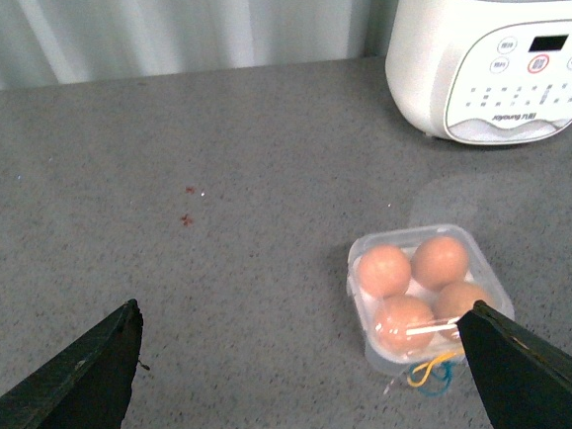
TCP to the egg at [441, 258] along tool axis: 17.4 centimeters
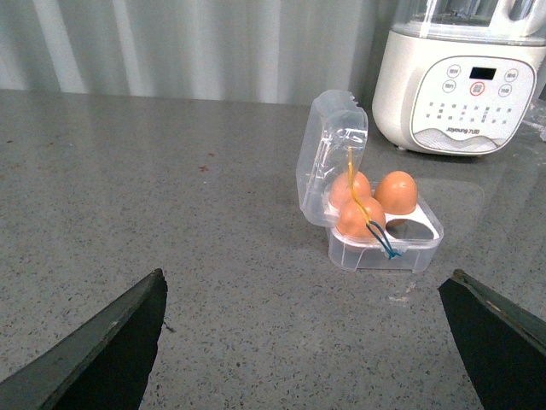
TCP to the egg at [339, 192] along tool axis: 18.4 centimeters
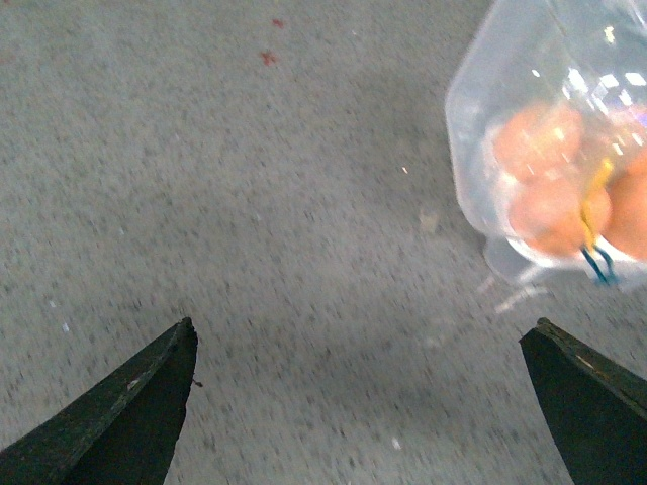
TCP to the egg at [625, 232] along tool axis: 9.7 centimeters
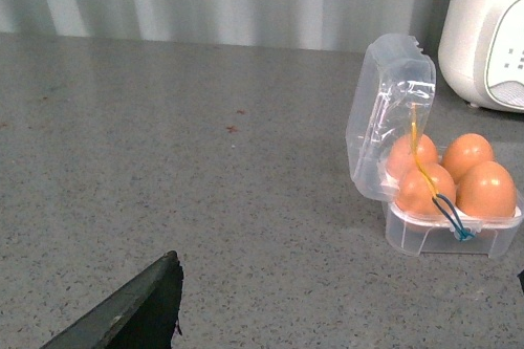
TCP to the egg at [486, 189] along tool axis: 17.2 centimeters
